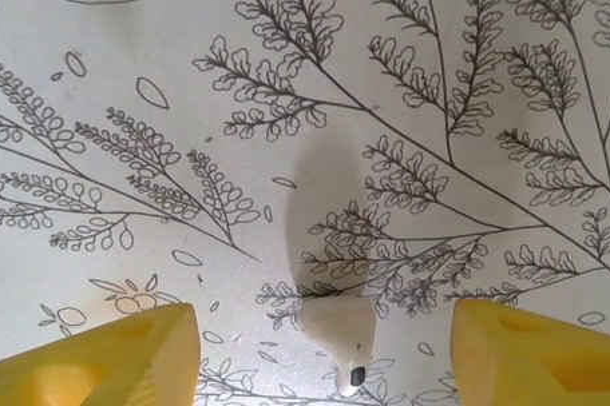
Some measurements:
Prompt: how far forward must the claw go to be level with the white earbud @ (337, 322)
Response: Roughly 14mm.

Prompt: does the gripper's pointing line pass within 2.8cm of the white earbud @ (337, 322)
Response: Yes

